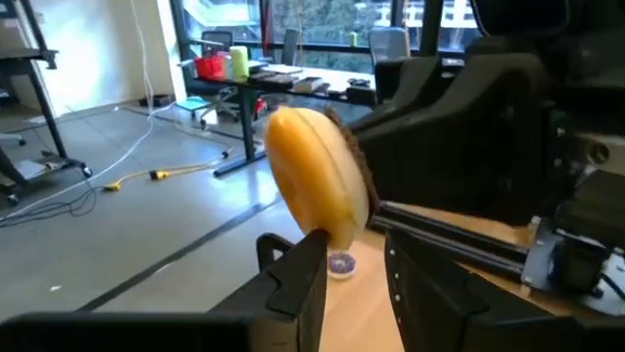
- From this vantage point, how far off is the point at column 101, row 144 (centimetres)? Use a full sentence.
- Along the camera's viewing axis, the point at column 101, row 144 is 392.4 centimetres out.
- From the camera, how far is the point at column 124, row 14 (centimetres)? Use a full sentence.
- The z-distance from the camera to the point at column 124, row 14 is 476.2 centimetres.
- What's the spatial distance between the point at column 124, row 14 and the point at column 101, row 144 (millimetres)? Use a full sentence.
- The distance of the point at column 124, row 14 from the point at column 101, row 144 is about 1989 millimetres.
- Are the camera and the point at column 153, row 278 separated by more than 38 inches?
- yep
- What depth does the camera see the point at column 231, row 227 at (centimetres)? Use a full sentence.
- From the lens, the point at column 231, row 227 is about 236.5 centimetres away.
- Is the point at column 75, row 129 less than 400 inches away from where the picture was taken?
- yep
